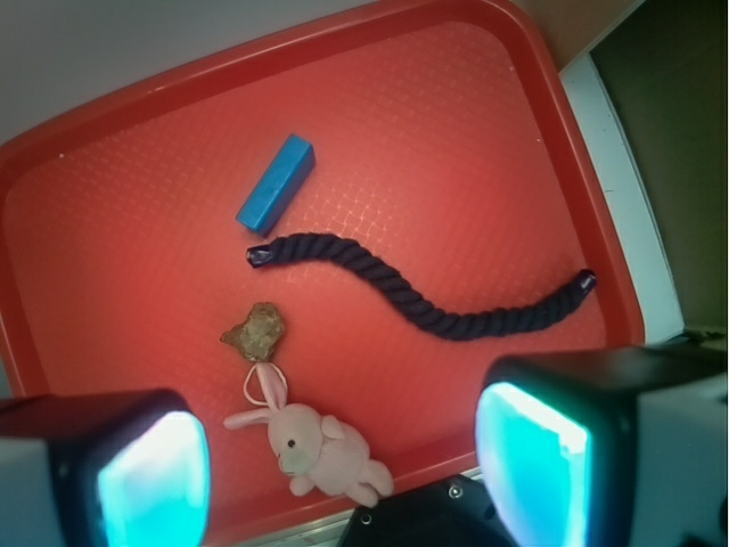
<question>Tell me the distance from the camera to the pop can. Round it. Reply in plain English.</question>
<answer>I don't see a pop can.</answer>
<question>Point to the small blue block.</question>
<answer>(x=276, y=186)</answer>
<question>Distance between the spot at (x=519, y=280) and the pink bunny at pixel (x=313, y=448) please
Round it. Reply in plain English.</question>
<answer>Around 17 cm, point to point.</answer>
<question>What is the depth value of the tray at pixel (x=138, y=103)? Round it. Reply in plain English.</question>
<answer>24 cm, roughly.</answer>
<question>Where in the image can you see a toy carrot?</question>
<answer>This photo doesn't show any toy carrot.</answer>
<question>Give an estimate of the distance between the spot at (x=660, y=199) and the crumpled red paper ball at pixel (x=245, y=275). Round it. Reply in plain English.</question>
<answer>I don't see a crumpled red paper ball.</answer>
